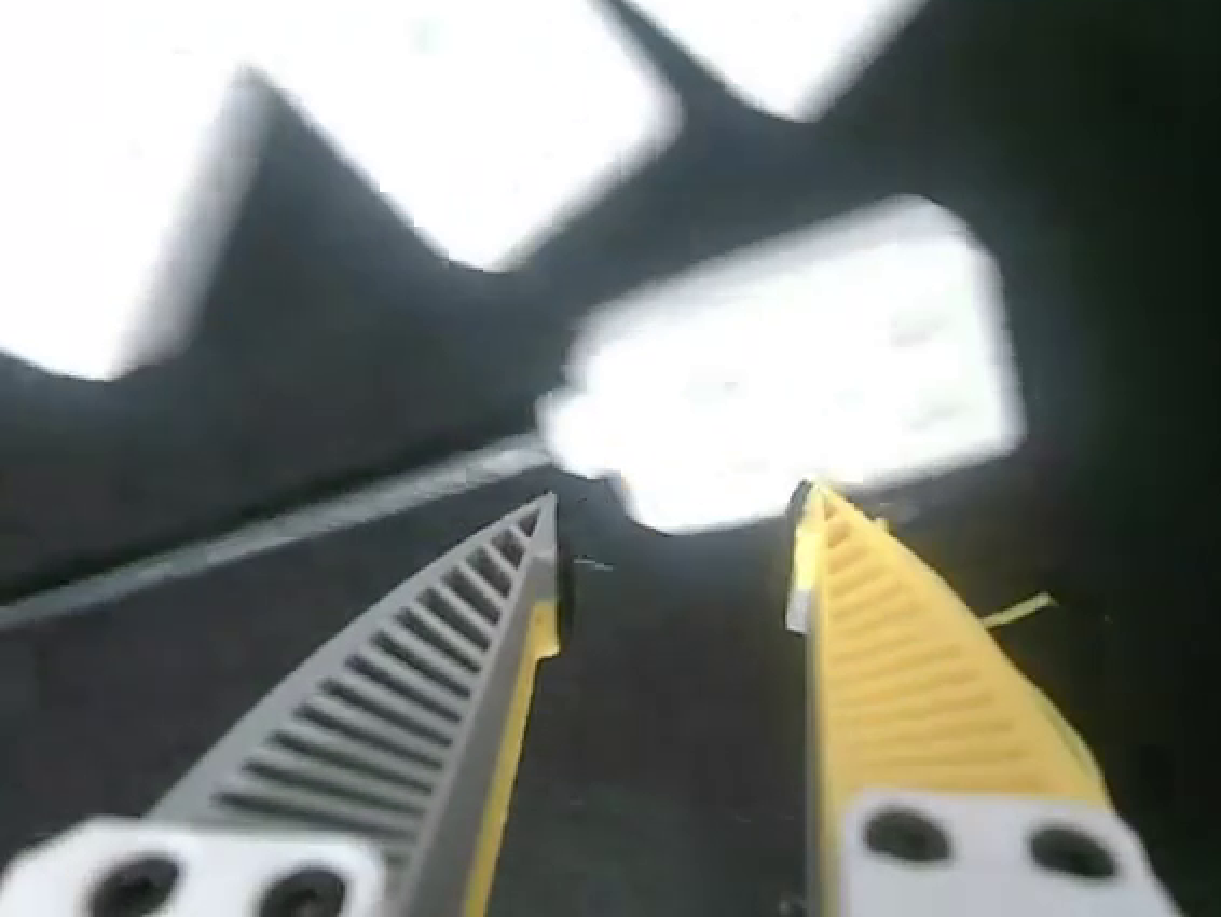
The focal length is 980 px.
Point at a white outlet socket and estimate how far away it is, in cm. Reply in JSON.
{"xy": [801, 370], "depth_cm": 13.7}
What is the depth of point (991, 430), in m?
0.140
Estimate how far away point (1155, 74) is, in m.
0.124
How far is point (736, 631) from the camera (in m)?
0.153
